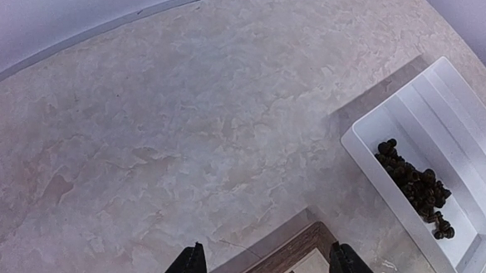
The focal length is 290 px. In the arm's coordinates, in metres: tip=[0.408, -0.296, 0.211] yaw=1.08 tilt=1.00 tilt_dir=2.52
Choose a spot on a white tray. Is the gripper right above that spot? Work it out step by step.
White tray: at (444, 130)
Where the gripper would land: (228, 266)
Offset right in the image ≈ 0.322 m
Offset up in the image ≈ 0.169 m
Image right, in the arm's axes = (cos(yaw), sin(yaw)) = (cos(1.08), sin(1.08)) = (0.471, 0.882)
Image up, in the arm's axes = (-sin(yaw), cos(yaw)) = (-0.882, 0.471)
Move = offset right · image right + offset up · image up = 0.322 · (0.471, 0.882) + 0.169 · (-0.882, 0.471) = (0.003, 0.364) m
Goal = tip + move = (0.408, -0.296) + (0.003, 0.364) = (0.411, 0.068) m
Length of the move = √(0.003² + 0.364²) = 0.364 m
Lined up (within 0.02 m)? 0.364 ≥ 0.02, so no
